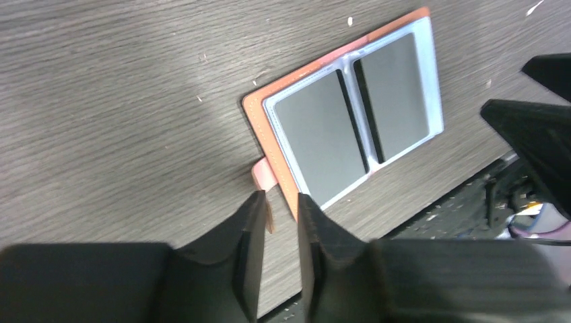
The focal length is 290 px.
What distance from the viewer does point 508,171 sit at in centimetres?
34.5

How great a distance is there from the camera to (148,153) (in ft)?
0.523

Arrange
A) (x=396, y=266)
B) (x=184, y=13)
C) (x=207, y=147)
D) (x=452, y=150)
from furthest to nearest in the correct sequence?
(x=452, y=150) > (x=207, y=147) > (x=184, y=13) > (x=396, y=266)

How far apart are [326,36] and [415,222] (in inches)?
8.12

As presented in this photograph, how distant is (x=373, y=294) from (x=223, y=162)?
14.8cm

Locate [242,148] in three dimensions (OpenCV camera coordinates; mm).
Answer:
(-27, -9, 184)

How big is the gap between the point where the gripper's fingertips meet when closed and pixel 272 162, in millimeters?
48

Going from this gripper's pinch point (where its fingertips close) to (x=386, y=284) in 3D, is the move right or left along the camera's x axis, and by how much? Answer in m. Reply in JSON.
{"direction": "right", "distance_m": 0.017}

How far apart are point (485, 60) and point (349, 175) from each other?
7.33 inches

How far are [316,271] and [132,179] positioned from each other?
0.121m

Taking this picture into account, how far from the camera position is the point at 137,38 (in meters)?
0.143

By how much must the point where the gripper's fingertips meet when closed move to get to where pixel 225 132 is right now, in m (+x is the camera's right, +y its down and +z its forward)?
(-0.033, -0.037, 0.027)

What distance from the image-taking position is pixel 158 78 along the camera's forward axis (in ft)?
0.497

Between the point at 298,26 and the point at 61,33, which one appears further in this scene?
the point at 298,26

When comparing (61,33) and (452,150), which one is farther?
(452,150)

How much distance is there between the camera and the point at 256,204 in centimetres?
12.5

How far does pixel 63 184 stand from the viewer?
0.144 meters

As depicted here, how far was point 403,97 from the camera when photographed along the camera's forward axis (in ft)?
0.754

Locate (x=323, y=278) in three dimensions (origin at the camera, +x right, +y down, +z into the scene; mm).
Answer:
(9, 29, 72)

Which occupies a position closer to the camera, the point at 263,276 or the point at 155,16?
the point at 155,16

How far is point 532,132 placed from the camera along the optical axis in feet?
0.537

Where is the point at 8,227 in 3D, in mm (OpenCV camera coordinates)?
(-134, 31, 139)

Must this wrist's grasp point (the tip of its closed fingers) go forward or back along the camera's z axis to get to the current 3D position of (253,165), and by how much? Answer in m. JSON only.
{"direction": "forward", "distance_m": 0.042}

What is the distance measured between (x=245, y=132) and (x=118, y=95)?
0.071 meters

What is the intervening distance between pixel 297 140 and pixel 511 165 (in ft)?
1.014

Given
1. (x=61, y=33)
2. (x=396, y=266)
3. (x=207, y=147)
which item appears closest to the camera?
(x=396, y=266)

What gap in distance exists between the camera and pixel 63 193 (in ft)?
0.477
